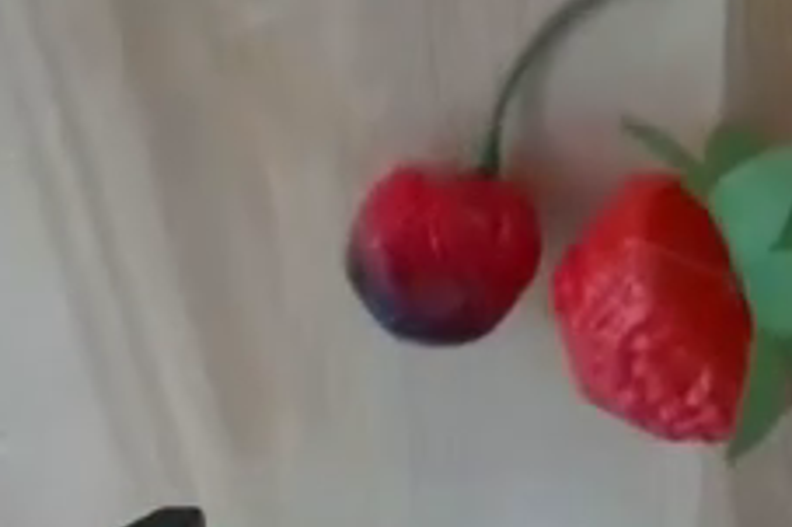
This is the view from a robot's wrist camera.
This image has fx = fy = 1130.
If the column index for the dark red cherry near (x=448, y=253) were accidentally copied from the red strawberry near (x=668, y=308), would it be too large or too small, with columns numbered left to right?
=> too large
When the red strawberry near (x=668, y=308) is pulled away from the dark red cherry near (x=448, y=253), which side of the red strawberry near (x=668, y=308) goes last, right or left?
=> left
